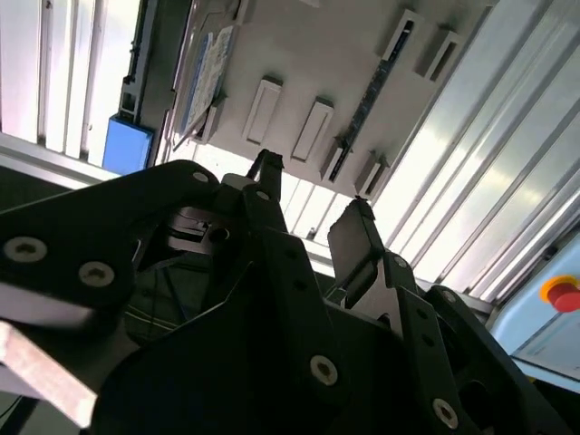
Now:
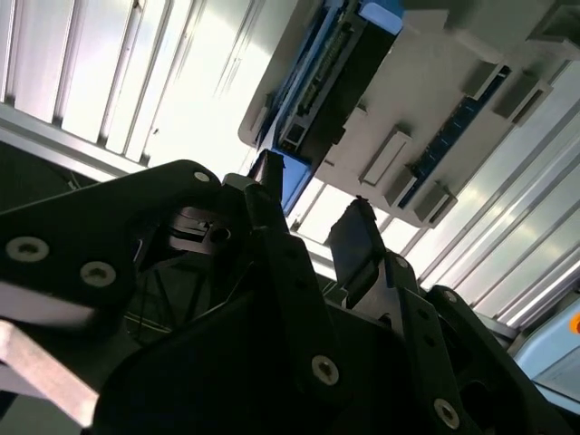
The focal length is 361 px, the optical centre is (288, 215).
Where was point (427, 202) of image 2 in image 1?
[364, 174]
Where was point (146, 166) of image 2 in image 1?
[87, 162]
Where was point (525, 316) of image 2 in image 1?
[498, 289]
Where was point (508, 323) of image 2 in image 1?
[482, 296]
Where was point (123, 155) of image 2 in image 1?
[63, 153]
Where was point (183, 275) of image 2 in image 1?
[195, 275]
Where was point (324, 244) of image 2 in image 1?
hidden
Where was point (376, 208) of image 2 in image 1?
[317, 186]
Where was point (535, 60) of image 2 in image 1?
[449, 12]
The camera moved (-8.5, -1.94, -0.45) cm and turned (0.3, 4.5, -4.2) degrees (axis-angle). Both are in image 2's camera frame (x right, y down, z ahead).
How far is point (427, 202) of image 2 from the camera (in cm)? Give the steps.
Match in image 1: (364, 174)
Lens distortion: small
Corrected for the turn = (364, 174) rotated by (-0.3, -4.5, 4.2) degrees = (337, 181)
Disparity in x = 337 - 427 = -90 px
Pixels from centre = 337 - 288 = 49 px
Depth = (focal length * move right - pixels from centre * move ahead) / disparity = (361 * (-8.5) - 49 * (-0.45)) / (-90) = (-3068.5 - (-22.05)) / (-90) = -3046.45 / (-90) = 33.8 cm
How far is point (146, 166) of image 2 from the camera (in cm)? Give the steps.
Match in image 1: (87, 162)
Lens distortion: small
Corrected for the turn = (87, 162) rotated by (-0.3, -4.5, 4.2) degrees = (53, 145)
Disparity in x = 53 - 146 = -93 px
Pixels from centre = 53 - 288 = -235 px
Depth = (focal length * move right - pixels from centre * move ahead) / disparity = (361 * (-8.5) - (-235) * (-0.45)) / (-93) = (-3068.5 - 105.75) / (-93) = -3174.25 / (-93) = 34.1 cm
